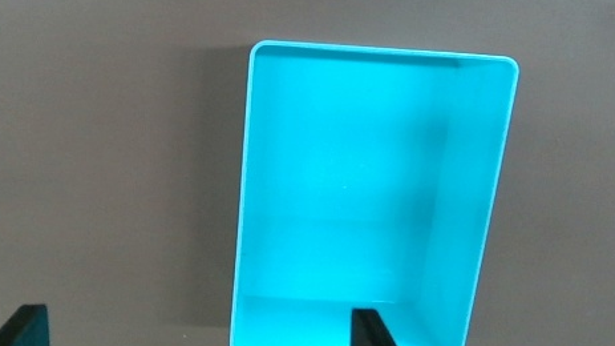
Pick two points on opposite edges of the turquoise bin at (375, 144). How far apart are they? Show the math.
True span ≈ 25.6 cm
Edge pixels: (241, 197), (490, 215)
Span in pixels = √((490 − 241)² + (215 − 197)²) = 250 px
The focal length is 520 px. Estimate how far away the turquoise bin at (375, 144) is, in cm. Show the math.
Distance = focal length × true span / span in pixels = 520 × 25.6 / 250 = 53.2 cm
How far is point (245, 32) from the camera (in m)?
0.54
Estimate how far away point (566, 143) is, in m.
0.57
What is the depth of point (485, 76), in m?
0.51
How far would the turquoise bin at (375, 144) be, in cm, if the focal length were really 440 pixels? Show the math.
Distance = focal length × true span / span in pixels = 440 × 25.6 / 250 = 45.1 cm
